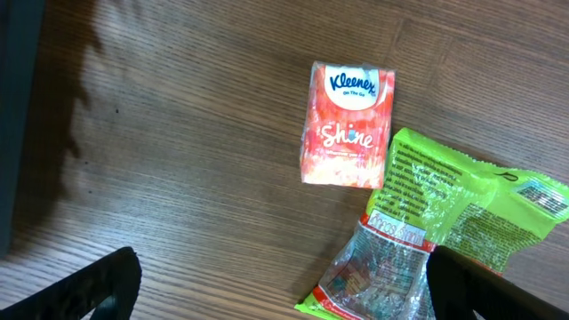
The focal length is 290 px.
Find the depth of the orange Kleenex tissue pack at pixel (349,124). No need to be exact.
roughly 17 centimeters

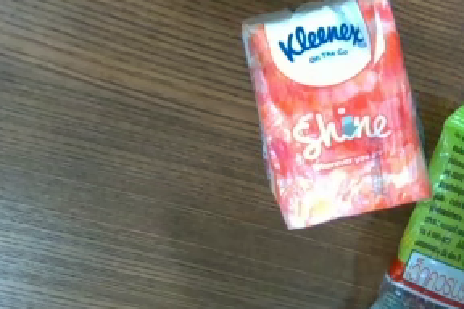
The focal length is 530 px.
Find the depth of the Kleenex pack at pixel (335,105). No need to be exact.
roughly 18 centimeters

